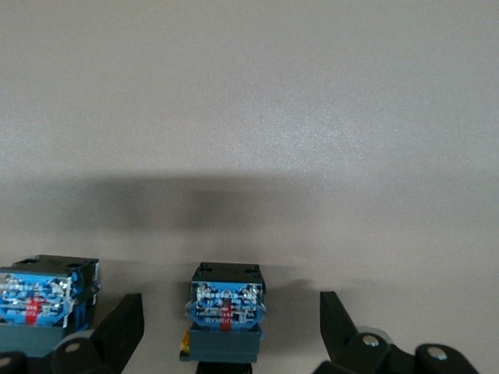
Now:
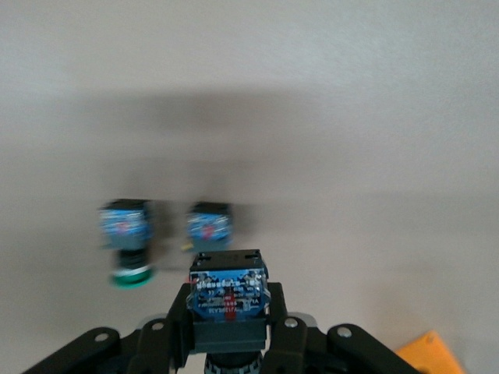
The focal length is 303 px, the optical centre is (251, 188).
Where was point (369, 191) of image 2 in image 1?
[325, 240]
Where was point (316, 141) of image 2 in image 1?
[238, 157]
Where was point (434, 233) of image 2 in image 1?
[434, 312]
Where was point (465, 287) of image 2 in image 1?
out of view
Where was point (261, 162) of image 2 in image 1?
[150, 190]
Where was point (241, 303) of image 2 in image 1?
moved
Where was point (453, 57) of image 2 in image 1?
[428, 39]
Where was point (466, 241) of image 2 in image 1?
[485, 327]
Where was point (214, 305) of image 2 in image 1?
moved
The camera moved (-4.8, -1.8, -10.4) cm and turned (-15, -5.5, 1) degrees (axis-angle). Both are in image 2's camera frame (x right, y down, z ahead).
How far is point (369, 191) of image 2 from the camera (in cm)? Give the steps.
Same point in image 1: (325, 240)
Lens distortion: small
With the camera's turn undone = (325, 240) rotated by (15, 5.5, -1) degrees = (356, 159)
Shift in y = 159 - 191 = -32 px
Pixels from centre = 159 - 188 = -29 px
Depth = (focal length * move down - pixels from centre * move ahead) / shift = (303 * (-1.8) - (-29) * (-10.4)) / (-32) = (-545.4 - 301.6) / (-32) = -847 / (-32) = 26.5 cm
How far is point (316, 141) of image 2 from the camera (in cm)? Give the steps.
Same point in image 1: (238, 157)
Lens distortion: small
With the camera's turn undone = (238, 157) rotated by (15, 5.5, -1) degrees = (266, 73)
Shift in y = 73 - 141 = -68 px
Pixels from centre = 73 - 188 = -115 px
Depth = (focal length * move down - pixels from centre * move ahead) / shift = (303 * (-1.8) - (-115) * (-10.4)) / (-68) = (-545.4 - 1196) / (-68) = -1741.4 / (-68) = 25.6 cm
